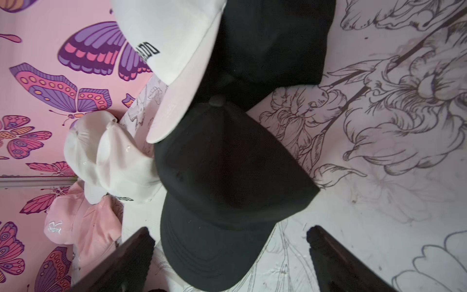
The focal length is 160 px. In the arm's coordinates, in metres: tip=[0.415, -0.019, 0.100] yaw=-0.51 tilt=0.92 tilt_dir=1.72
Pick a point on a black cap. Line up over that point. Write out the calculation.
Black cap: pixel (236, 181)
Going straight down, the gripper lands at: (287, 214)
Offset right in the image ≈ -0.012 m
Offset up in the image ≈ 0.029 m
Image right, in the arm's axes = (cos(yaw), sin(yaw)) = (cos(-0.51), sin(-0.51)) = (0.873, -0.488)
Image up, in the arm's axes = (-sin(yaw), cos(yaw)) = (0.488, 0.873)
Move = offset right × image right + offset up × image up = -0.012 × (0.873, -0.488) + 0.029 × (0.488, 0.873) = (0.004, 0.031) m
Target = tip + move = (0.415, -0.019) + (0.004, 0.031) = (0.419, 0.012) m
Distance to move = √(0.004² + 0.031²) = 0.031 m
Already lined up (within 0.02 m)? 0.031 ≥ 0.02, so no
